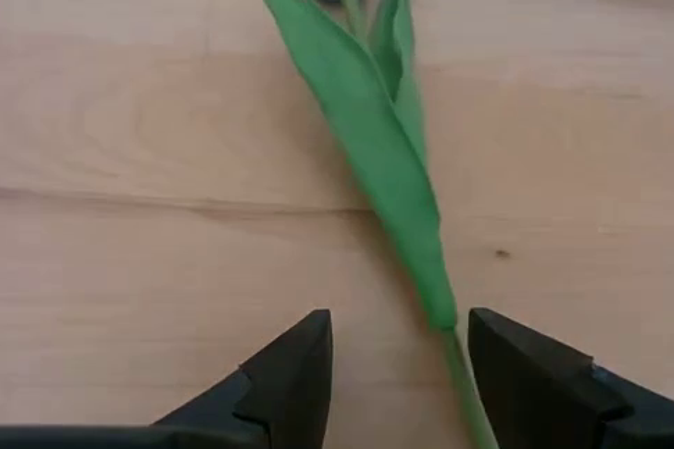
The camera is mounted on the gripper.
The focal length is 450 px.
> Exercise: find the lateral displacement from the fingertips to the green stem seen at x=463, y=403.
Right 1.8 centimeters.
